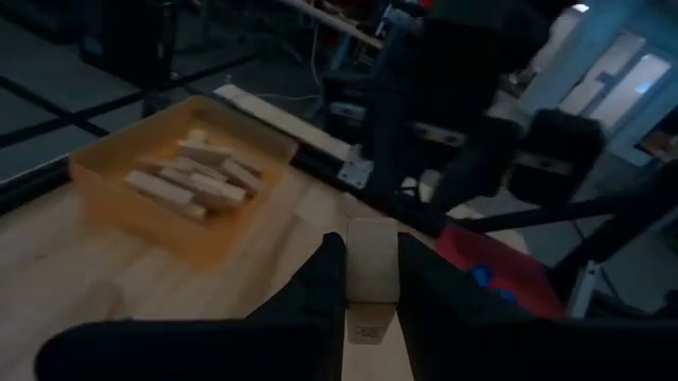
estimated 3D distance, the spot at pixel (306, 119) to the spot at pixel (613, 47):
4.61 m
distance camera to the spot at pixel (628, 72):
4.67 m
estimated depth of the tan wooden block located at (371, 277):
0.09 m
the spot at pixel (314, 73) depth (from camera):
3.61 m
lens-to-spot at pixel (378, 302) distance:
0.09 m
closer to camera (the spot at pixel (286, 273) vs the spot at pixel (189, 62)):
the spot at pixel (286, 273)
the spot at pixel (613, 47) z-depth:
4.61 m
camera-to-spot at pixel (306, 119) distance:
2.75 m
